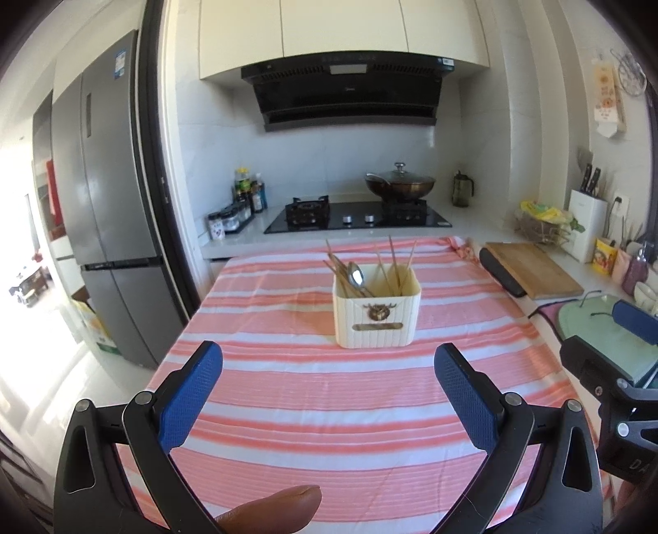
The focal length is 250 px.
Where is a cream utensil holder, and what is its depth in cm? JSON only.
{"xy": [382, 321], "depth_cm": 45.2}
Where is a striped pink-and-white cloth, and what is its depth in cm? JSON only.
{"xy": [366, 425], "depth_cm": 33.7}
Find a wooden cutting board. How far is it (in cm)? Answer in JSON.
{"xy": [542, 279], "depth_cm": 49.0}
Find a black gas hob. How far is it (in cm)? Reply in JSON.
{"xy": [302, 215], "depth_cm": 107.6}
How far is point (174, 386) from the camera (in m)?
0.072
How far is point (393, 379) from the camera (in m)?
0.411
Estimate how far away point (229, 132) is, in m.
1.124
